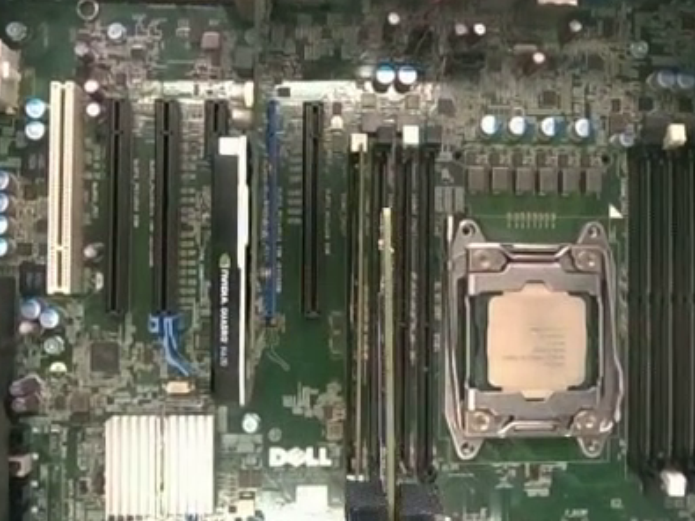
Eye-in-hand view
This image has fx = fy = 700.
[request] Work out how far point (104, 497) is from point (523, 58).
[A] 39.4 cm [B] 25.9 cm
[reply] [B]
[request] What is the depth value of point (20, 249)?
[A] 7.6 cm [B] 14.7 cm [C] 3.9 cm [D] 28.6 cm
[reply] [D]
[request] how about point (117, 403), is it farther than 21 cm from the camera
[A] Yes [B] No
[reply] [A]
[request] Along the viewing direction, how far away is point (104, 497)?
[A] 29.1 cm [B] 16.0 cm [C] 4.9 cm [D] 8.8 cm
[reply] [A]
